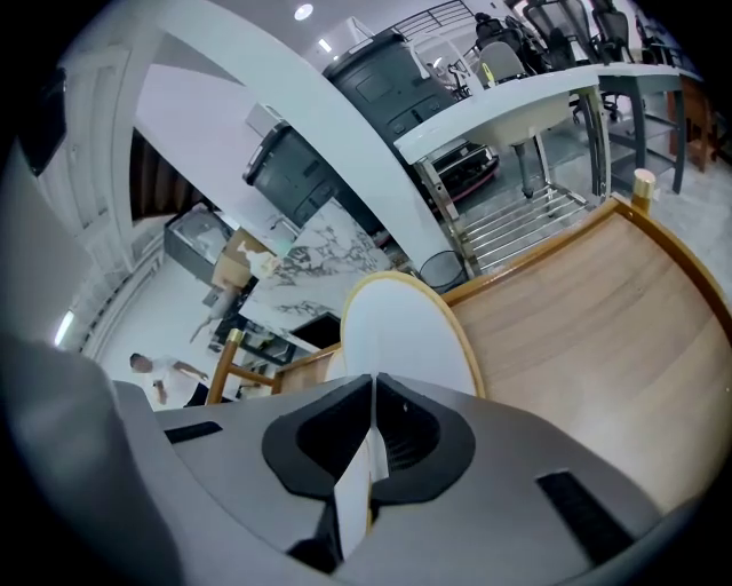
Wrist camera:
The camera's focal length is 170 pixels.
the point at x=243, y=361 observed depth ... 100.0 in
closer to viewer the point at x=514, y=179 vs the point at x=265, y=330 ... The point at x=514, y=179
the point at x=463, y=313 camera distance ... 6.6 in
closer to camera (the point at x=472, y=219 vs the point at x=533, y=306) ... The point at x=533, y=306
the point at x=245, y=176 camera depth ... 32.0 in
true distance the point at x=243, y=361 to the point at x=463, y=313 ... 144.5 in
